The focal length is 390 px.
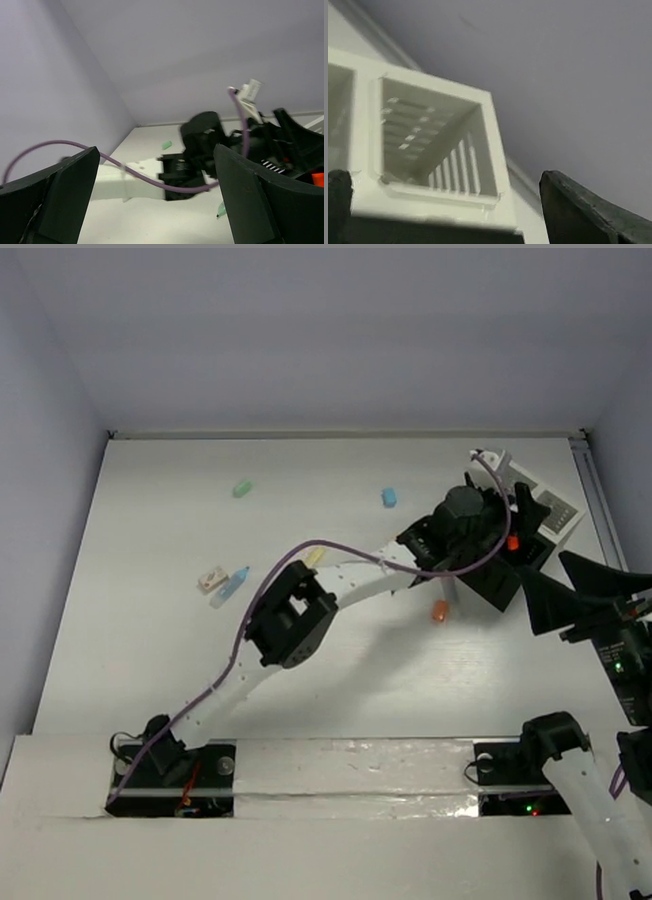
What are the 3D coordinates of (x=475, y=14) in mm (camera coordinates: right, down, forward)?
(-17, -119, 434)

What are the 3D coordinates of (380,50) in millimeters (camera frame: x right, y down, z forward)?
(-131, -86, 460)

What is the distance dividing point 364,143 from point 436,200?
0.159 ft

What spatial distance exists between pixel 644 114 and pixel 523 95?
5.04 inches

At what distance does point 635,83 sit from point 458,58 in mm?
201

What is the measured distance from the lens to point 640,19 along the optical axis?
0.36m

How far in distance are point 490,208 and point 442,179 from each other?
8.6 cm

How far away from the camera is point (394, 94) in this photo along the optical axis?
25.0 cm

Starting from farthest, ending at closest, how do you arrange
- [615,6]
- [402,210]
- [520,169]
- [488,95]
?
[520,169], [615,6], [488,95], [402,210]

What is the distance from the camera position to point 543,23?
402 mm

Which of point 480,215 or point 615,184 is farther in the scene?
point 615,184

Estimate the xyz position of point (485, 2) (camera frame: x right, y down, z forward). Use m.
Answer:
(-0.006, -0.128, 0.423)

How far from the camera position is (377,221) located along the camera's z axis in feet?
0.58

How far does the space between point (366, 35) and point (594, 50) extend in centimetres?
26.3

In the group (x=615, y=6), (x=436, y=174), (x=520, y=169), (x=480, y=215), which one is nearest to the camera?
(x=480, y=215)

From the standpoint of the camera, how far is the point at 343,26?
0.43 metres

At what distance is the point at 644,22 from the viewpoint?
0.36 m

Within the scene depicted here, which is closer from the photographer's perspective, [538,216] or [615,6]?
[615,6]

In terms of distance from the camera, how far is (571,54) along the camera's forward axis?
0.40 m

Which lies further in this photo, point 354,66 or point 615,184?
point 615,184

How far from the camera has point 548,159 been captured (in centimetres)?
46.3

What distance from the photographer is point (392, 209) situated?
18.5 centimetres

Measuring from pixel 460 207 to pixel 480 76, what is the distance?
273mm
